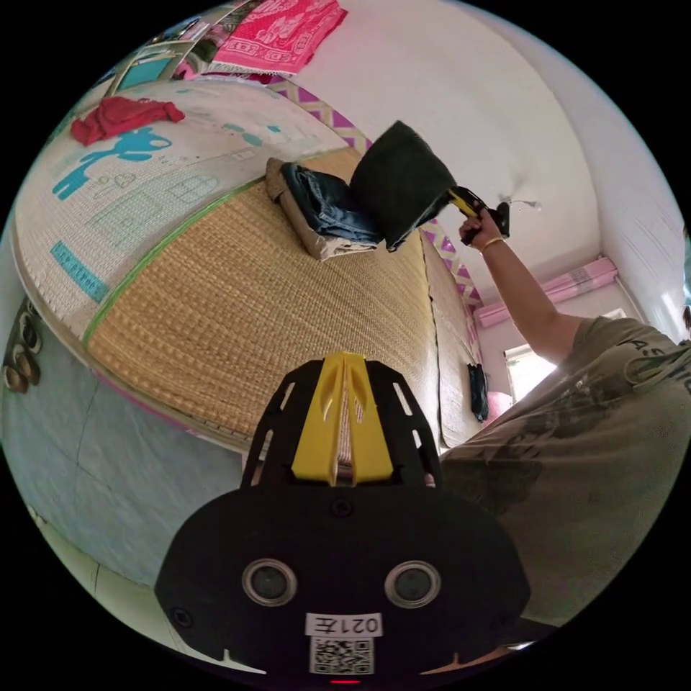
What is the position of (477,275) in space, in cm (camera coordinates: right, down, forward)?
(164.4, -96.0, 216.4)

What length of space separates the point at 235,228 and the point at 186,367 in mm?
309

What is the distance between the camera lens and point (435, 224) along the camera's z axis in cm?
175.9

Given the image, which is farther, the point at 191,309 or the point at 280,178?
the point at 280,178

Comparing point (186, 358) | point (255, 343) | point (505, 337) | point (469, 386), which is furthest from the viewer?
point (505, 337)

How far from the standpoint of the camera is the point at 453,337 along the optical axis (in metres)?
1.28

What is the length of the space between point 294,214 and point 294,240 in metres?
0.07

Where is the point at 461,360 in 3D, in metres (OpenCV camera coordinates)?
(0.784, 0.062, 1.279)

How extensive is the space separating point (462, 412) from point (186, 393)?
125.5cm

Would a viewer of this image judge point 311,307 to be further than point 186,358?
Yes

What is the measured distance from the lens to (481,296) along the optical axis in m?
2.41

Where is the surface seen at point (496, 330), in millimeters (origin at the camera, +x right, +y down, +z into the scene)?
(1934, -276, 2225)

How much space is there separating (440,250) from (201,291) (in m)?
2.37

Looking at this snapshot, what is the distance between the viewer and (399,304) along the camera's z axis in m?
0.77

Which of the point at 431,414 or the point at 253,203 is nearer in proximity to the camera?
the point at 253,203

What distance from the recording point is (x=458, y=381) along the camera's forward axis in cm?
111.0

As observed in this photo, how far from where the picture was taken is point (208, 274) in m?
0.29

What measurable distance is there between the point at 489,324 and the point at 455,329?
1.42m

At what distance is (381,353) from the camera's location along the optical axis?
58.0 centimetres

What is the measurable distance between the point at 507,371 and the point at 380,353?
87.78 inches

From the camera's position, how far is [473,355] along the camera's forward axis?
5.615 feet

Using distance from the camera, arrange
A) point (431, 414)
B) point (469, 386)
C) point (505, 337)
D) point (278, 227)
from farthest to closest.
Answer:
1. point (505, 337)
2. point (469, 386)
3. point (431, 414)
4. point (278, 227)

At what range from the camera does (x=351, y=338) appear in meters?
0.51
